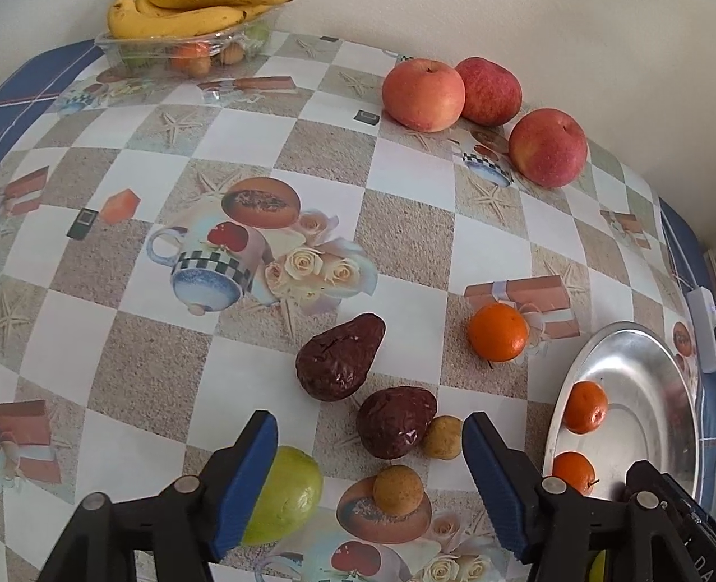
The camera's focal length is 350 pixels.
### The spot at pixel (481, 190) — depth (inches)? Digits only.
10.1

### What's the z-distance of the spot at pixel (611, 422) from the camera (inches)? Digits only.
8.0

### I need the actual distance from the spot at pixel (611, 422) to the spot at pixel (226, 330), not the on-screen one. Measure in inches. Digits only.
11.2

